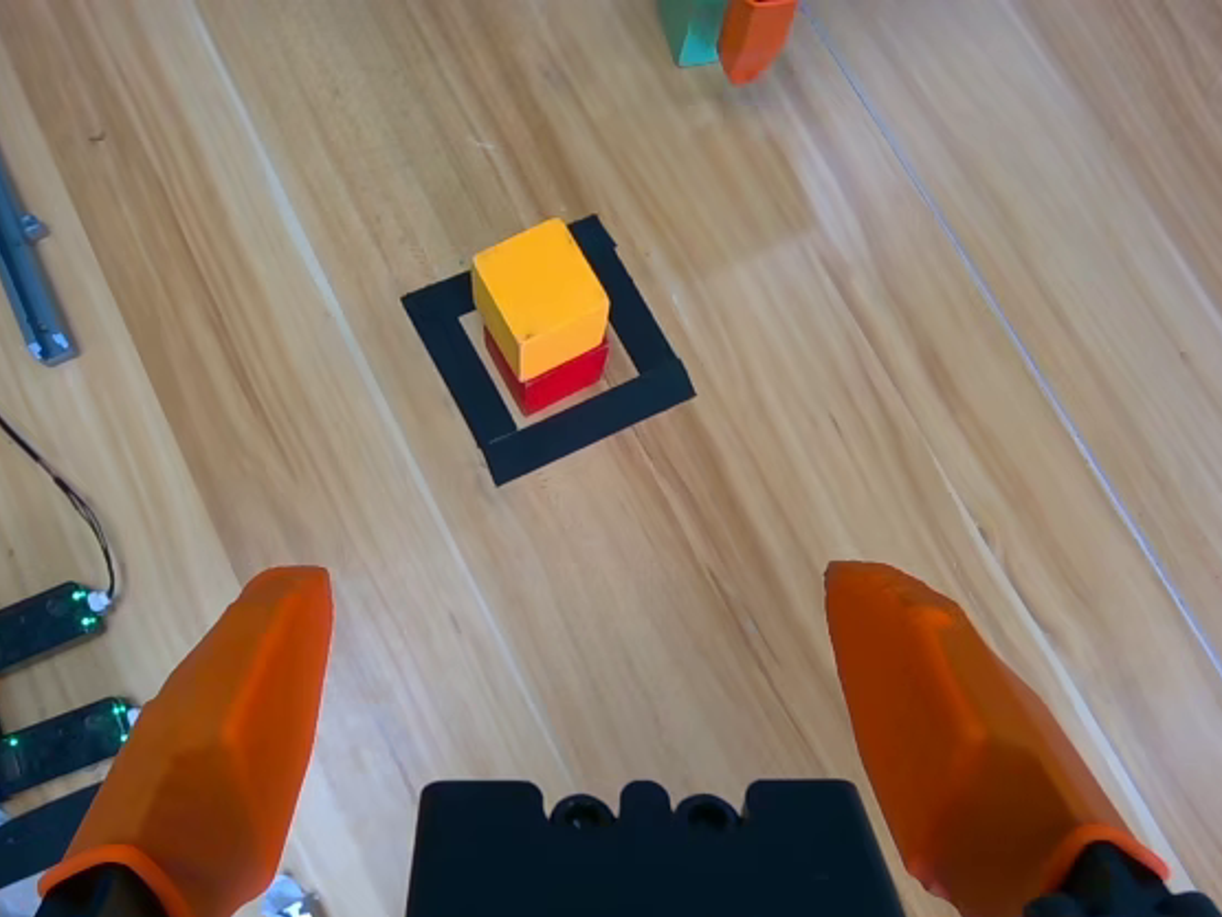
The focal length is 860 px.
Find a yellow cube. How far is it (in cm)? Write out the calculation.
Position in the image: (539, 297)
Edge pixels: (510, 238), (570, 358)
Span in the image = sqrt((570 - 510)^2 + (358 - 238)^2) = 134 px
True span ≈ 5.0 cm
Distance = focal length * true span / span in the image = 860 * 5.0 / 134 = 32.1 cm
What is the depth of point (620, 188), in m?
0.417
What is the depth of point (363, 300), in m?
0.399
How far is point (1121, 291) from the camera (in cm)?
42.0
